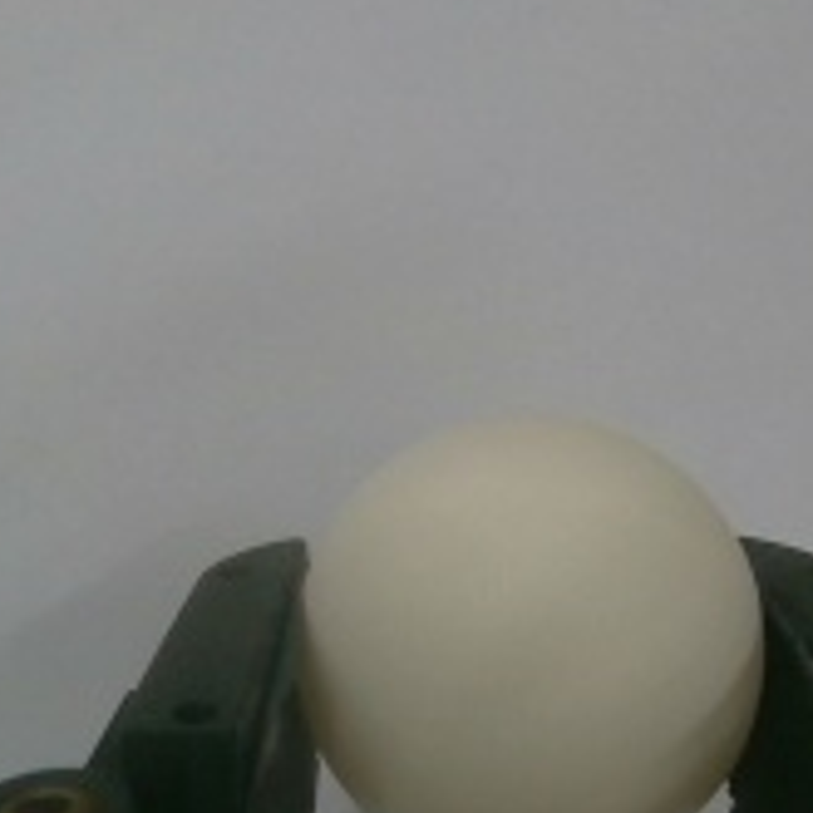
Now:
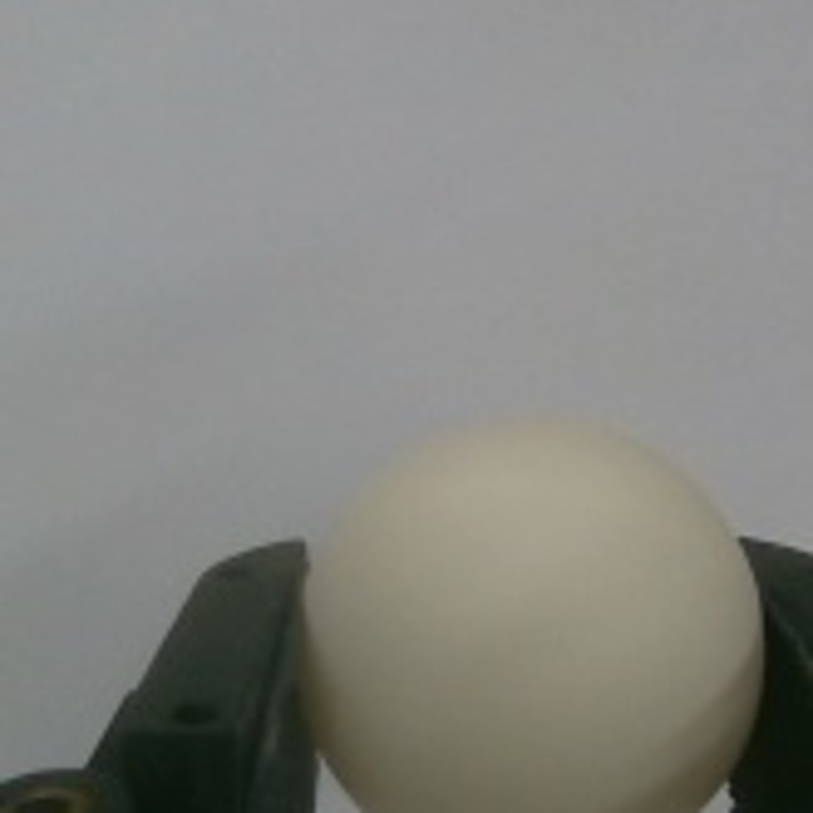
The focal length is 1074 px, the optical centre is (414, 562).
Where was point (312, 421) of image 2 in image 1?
out of view
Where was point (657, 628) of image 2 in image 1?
moved
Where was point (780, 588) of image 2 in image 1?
on the gripper
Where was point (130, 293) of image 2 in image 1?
out of view
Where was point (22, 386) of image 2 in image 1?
out of view
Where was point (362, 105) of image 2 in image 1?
[35, 137]
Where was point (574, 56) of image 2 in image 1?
[345, 40]
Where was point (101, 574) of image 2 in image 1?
out of view
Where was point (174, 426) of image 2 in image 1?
out of view
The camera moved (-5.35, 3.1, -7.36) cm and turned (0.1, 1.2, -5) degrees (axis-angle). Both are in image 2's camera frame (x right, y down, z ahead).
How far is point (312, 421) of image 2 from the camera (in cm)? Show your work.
In image 1: out of view, so can't triangulate
Estimated depth ≈ 21.5 cm
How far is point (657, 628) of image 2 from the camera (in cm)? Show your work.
In image 1: it moved, so can't triangulate
Estimated depth ≈ 7.1 cm
